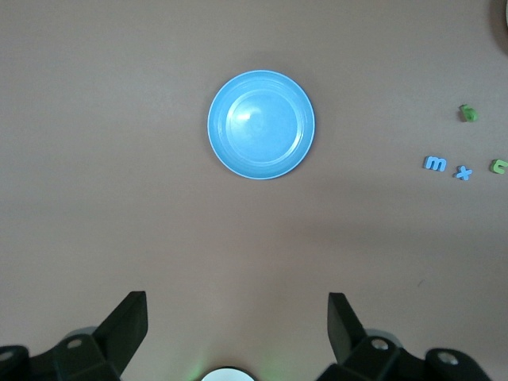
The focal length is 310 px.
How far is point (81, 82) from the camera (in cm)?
59.0
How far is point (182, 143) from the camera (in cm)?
60.5
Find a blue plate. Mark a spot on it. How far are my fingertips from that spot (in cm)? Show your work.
Where the fingertips would meet: at (237, 310), depth ≈ 16.4 cm
Blue plate: at (261, 125), depth ≈ 58.8 cm
Forward = object depth − fingertip depth = 58.8 − 16.4 = 42.4 cm
Right of the fingertips ≈ 2.0 cm
Down from the fingertips ≈ -19.4 cm
Straight-line distance = √(forward² + right² + down²) = √(42.4² + 2.0² + (-19.4)²) = 46.7 cm
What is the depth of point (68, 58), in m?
0.583
